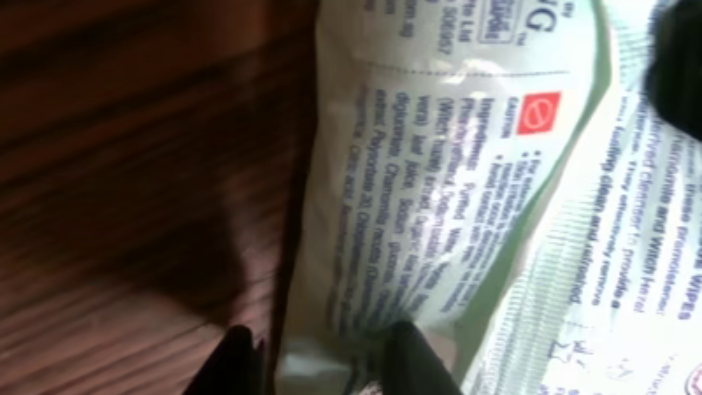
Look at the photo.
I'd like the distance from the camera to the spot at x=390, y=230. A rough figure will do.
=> 8 centimeters.
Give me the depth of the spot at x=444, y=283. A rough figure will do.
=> 9 centimeters.
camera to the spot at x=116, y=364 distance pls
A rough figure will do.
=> 10 centimeters.
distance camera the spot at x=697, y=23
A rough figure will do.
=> 8 centimeters.
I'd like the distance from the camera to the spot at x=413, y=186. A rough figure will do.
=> 8 centimeters.
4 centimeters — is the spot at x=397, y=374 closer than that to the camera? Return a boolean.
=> False
